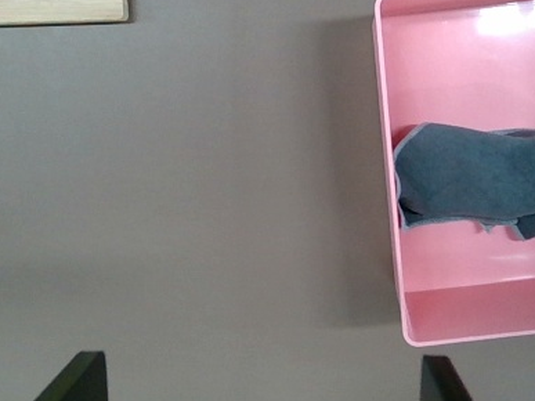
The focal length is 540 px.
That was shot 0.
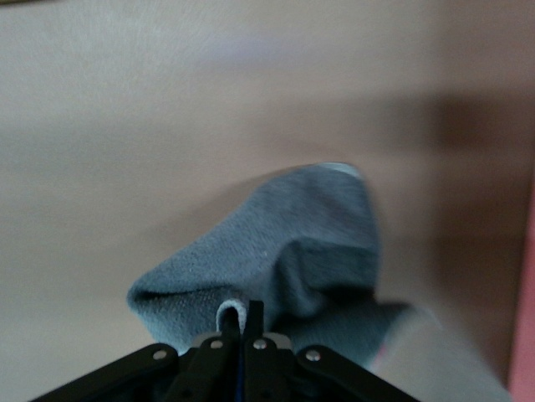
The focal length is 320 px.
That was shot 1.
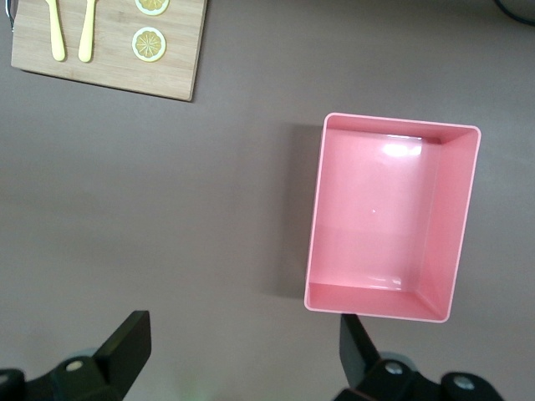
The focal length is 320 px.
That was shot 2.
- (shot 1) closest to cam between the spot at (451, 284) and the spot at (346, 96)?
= spot at (346, 96)
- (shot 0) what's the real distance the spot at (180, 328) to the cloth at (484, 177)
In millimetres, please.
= 369
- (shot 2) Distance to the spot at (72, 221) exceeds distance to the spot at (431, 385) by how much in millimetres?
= 532
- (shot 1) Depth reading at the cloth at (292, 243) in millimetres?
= 189
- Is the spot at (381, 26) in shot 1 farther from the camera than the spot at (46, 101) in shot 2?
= No
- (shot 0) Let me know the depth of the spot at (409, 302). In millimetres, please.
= 570
